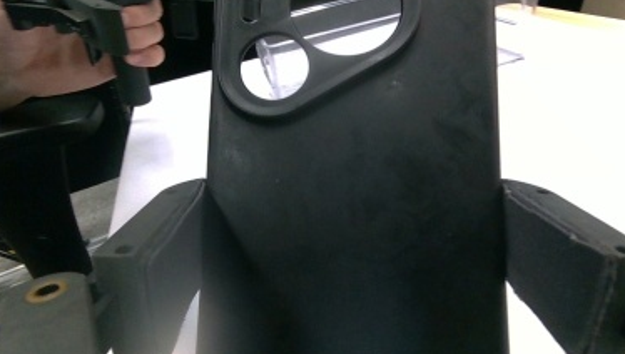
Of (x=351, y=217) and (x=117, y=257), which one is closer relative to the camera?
(x=117, y=257)

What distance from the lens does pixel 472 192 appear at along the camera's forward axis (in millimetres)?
81

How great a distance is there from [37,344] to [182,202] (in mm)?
35

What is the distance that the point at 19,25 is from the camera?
202 millimetres

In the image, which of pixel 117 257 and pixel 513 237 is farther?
pixel 513 237

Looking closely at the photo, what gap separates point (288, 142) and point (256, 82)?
37.6cm

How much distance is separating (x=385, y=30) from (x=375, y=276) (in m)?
0.27

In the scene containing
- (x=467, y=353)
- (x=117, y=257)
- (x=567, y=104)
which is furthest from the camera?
(x=567, y=104)

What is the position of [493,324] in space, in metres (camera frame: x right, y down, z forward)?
(0.040, 0.032, 0.079)

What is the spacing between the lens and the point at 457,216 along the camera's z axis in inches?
3.16

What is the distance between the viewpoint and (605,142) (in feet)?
0.77

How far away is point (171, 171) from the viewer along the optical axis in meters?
0.30

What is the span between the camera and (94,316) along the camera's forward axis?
2.10 inches

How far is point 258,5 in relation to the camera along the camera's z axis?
0.08 m

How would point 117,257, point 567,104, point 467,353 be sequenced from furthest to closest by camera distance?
point 567,104, point 467,353, point 117,257

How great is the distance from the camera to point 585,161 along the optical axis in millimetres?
224

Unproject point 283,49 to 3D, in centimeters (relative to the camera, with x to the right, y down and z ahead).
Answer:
(-2.3, -10.2, 29.0)

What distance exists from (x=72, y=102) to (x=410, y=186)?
1.474 feet

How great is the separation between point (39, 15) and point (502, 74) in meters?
0.35

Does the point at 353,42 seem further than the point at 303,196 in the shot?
Yes

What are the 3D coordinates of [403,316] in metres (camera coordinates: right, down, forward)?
(0.020, 0.031, 0.079)

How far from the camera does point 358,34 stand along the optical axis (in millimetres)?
295

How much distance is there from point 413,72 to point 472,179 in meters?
0.03
